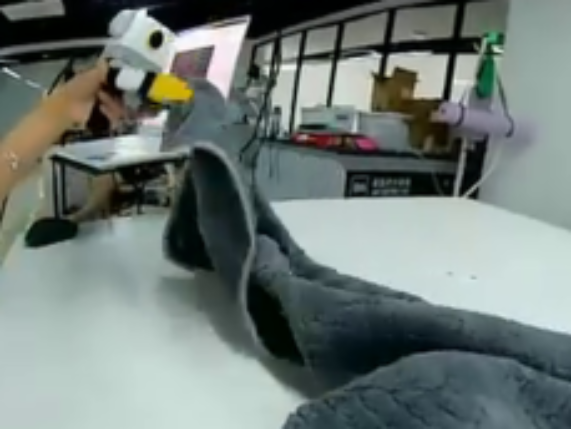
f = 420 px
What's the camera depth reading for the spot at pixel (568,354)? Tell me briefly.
Somewhere near 0.25 meters.
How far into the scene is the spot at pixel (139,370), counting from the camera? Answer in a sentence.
That's 0.30 meters.
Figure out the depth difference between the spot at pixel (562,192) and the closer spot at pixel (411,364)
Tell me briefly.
2.02 meters more distance.
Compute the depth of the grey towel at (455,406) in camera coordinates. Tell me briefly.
0.20 meters.
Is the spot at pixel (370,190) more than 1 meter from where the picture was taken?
Yes.
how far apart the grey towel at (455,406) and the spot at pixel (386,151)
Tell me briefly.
Straight line: 2.43 meters.
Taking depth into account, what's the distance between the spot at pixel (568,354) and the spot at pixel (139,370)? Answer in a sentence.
My estimate is 0.34 meters.
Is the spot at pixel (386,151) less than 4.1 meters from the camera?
Yes.
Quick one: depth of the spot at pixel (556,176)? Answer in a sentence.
That's 2.28 meters.
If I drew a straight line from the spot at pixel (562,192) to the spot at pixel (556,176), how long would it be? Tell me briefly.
0.12 meters
